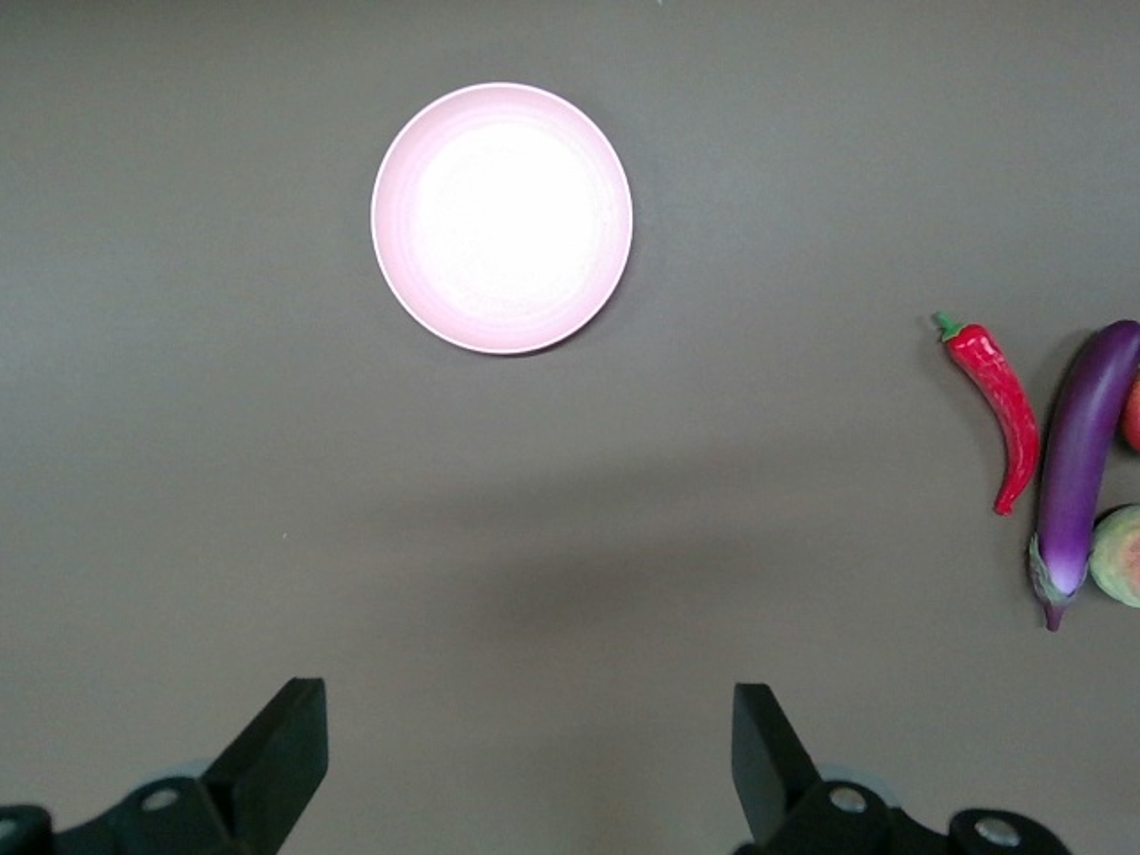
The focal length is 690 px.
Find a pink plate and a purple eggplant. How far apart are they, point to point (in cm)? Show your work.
Pink plate: at (501, 196), depth ≈ 52.9 cm
Purple eggplant: at (1098, 382), depth ≈ 51.1 cm
Difference across the image ≈ 47.0 cm
Depth difference = 52.9 - 51.1 = 1.8 cm
Distance = √(difference across the image² + depth difference²) = √(47.0² + 1.8²) = 47.0 cm
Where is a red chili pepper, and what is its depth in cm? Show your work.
Position in the image: (971, 346)
Edge pixels: (971, 324), (1023, 491)
Apparent span = √((1023 - 971)² + (491 - 324)²) = 175 px
True span ≈ 14.1 cm
Distance from the camera = focal length · true span / apparent span = 690 · 14.1 / 175 = 55.6 cm
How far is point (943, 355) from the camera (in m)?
0.546
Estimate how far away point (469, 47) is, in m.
0.522
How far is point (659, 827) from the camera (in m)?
0.616
